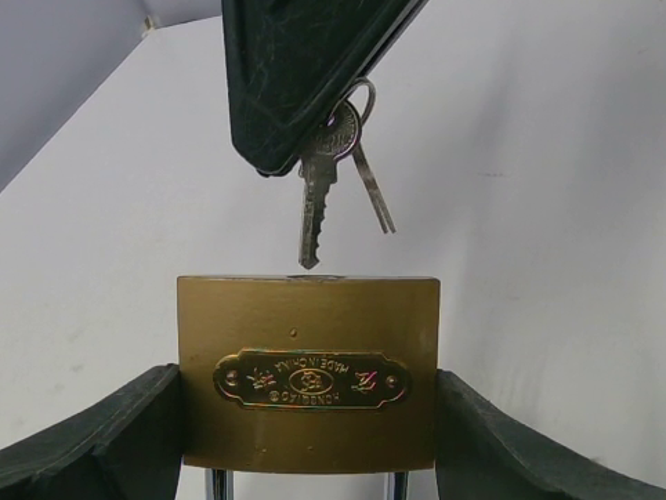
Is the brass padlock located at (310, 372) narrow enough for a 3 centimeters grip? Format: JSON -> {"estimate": false}
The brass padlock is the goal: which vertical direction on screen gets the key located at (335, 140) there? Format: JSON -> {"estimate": "down"}
